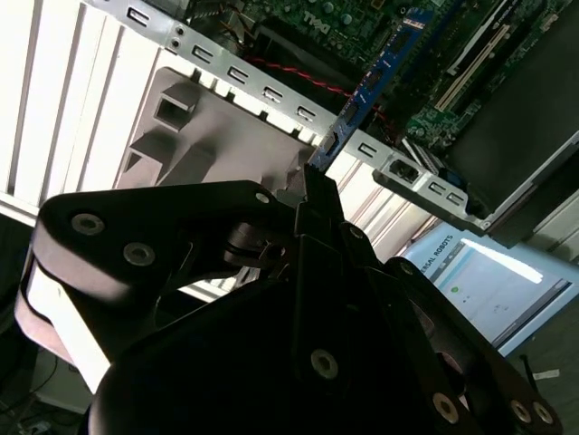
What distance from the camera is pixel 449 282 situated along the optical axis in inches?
17.66

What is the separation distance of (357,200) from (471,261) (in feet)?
0.515

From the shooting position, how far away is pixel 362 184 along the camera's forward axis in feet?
1.375

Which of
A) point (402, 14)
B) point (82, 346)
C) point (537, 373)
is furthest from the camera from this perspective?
point (537, 373)

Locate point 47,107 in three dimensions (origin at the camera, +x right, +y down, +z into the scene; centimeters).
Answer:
(-26.6, -11.9, 39.2)

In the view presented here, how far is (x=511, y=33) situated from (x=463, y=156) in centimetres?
11.2

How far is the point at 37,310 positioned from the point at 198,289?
45.8cm

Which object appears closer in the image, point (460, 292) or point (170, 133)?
point (170, 133)

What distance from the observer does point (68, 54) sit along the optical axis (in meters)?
0.362

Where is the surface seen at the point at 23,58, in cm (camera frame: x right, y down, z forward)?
(-27.4, -16.2, 36.6)

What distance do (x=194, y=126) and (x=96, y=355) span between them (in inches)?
13.89

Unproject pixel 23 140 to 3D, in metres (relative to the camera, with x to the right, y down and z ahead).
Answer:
(-0.310, -0.088, 0.415)

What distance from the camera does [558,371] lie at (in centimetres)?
181.9

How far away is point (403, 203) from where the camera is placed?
429 mm

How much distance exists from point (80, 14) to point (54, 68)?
6.5 centimetres

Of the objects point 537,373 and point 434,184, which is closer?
point 434,184

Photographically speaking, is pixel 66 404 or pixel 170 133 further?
pixel 66 404

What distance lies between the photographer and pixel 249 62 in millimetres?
205

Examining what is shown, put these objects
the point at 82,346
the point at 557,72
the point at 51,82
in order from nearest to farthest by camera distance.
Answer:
the point at 82,346
the point at 557,72
the point at 51,82

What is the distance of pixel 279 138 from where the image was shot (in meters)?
0.391

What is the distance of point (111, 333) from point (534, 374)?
2348 mm

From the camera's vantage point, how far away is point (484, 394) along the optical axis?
0.088 metres

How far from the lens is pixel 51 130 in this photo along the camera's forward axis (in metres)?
0.407
